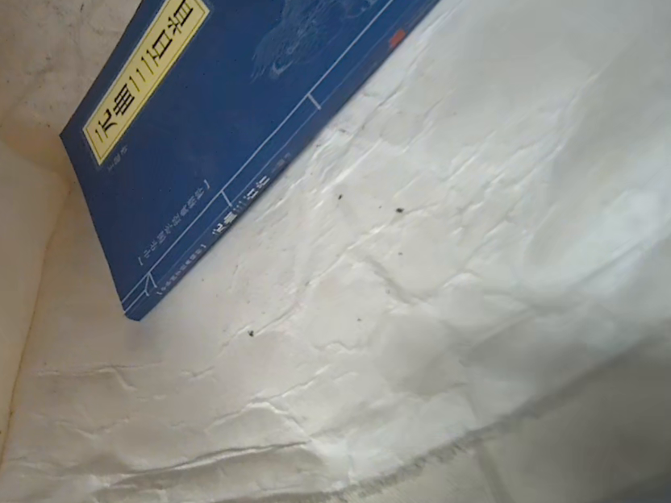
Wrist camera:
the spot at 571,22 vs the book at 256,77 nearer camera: the spot at 571,22
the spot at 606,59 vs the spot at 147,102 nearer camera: the spot at 606,59
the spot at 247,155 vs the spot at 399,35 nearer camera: the spot at 399,35
